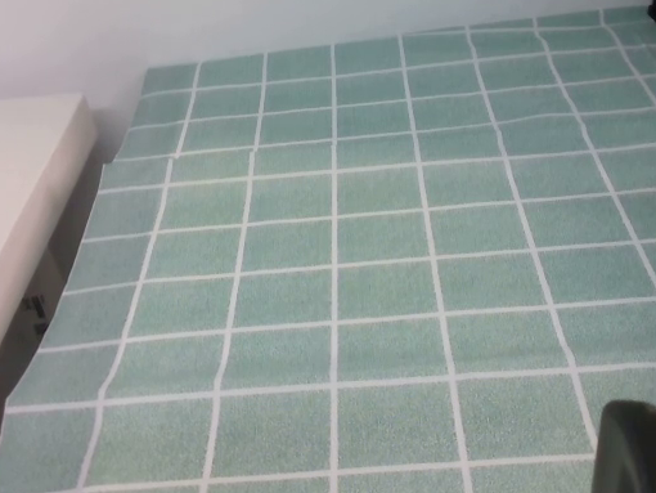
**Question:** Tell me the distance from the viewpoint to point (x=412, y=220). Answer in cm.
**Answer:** 42.1 cm

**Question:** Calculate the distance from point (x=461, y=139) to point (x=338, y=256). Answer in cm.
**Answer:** 12.9 cm

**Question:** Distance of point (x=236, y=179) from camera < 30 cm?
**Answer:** No

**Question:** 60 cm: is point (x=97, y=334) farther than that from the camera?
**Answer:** No

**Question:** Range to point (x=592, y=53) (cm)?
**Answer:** 54.8 cm

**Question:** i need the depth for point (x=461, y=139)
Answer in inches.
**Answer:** 18.9 in

